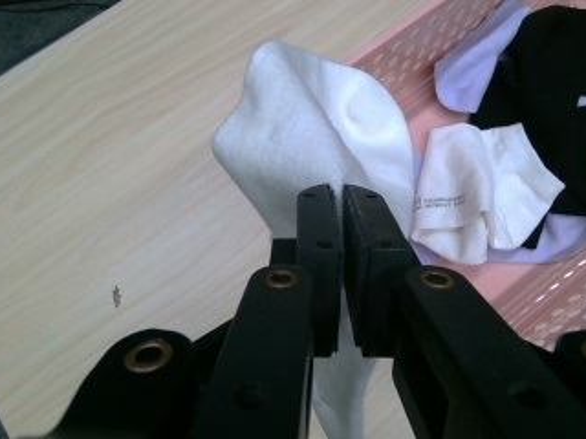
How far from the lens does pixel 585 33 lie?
30.3 centimetres

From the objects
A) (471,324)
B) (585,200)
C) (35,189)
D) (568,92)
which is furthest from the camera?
(35,189)

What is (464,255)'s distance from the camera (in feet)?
0.869

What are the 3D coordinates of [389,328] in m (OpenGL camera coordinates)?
(0.021, -0.023, -0.085)

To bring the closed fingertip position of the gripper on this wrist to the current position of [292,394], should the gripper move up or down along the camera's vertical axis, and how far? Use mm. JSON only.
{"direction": "down", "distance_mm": 20}

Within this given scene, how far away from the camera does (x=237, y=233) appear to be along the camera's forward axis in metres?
0.303

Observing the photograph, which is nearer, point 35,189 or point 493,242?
point 493,242

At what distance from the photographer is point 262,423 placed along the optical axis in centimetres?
4.7

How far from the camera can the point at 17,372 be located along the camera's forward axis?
0.294 metres

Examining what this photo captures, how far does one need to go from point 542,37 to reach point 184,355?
34.9 centimetres

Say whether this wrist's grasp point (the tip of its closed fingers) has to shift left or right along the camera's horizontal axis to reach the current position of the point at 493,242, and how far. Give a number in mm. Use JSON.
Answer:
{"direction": "right", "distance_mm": 123}

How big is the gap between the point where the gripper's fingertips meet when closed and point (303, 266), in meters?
0.031

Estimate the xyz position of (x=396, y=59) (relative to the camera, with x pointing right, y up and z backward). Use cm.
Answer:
(7.0, 10.9, -26.7)

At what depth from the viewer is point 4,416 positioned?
0.944 ft

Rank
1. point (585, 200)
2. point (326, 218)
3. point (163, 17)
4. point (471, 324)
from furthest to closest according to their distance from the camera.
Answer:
point (163, 17), point (585, 200), point (326, 218), point (471, 324)

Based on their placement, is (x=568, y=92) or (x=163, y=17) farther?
(x=163, y=17)

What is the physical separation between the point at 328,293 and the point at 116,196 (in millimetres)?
276

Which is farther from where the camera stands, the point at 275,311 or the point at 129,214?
the point at 129,214

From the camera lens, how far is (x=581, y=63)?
29.6cm

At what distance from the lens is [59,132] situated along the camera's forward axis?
1.089 feet

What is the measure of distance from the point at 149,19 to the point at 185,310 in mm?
252

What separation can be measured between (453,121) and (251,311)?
0.291 m

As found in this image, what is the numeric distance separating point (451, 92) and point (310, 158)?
223mm

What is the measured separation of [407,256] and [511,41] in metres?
0.294

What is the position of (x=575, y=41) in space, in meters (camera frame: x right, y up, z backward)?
(0.223, 0.141, -0.301)

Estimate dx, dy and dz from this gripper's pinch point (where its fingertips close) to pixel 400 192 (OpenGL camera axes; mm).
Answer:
(26, 12, -39)

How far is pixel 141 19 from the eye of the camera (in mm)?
351
